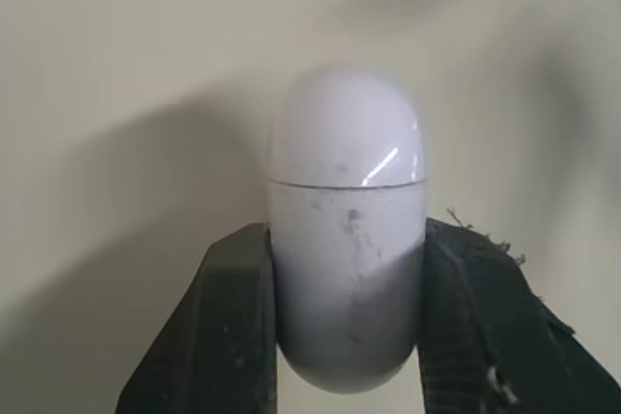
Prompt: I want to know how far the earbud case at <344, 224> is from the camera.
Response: 7.9 cm.

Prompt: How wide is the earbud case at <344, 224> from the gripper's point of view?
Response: 1.9 cm.

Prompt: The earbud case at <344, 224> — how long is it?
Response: 4.1 cm.

